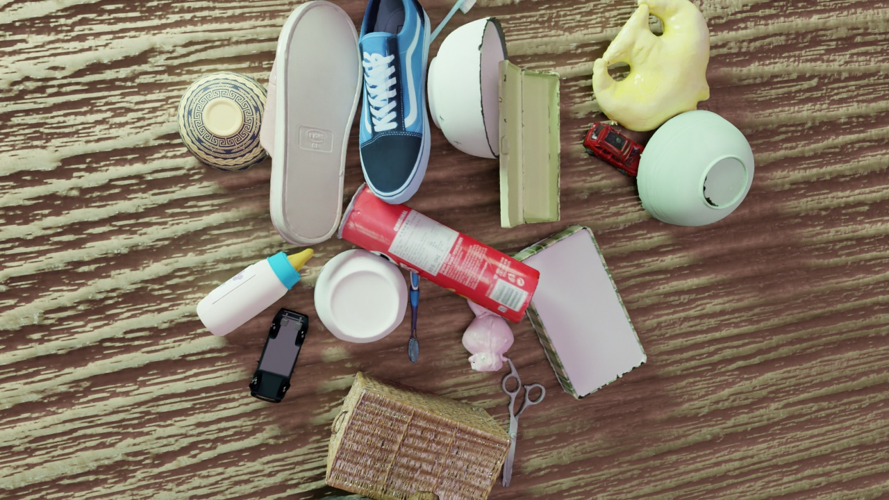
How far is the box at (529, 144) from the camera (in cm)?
75.9
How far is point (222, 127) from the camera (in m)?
0.68
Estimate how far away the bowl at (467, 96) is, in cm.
72.2
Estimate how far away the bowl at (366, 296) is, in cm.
75.5
